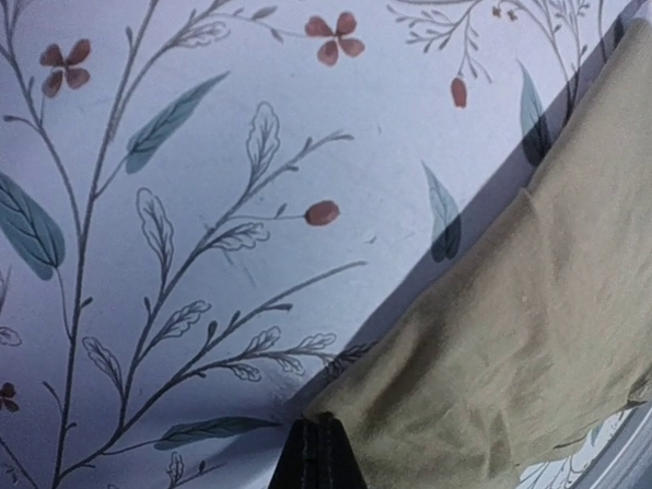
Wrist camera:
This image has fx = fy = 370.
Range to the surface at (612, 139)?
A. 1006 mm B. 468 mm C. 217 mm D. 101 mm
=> D.
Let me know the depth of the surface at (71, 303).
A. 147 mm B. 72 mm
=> B.
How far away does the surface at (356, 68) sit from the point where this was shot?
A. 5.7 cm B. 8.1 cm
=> B.
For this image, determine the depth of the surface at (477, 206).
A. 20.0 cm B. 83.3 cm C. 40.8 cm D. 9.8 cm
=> D.
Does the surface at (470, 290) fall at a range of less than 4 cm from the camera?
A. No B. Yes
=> A.
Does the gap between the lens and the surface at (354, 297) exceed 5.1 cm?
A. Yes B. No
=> A.
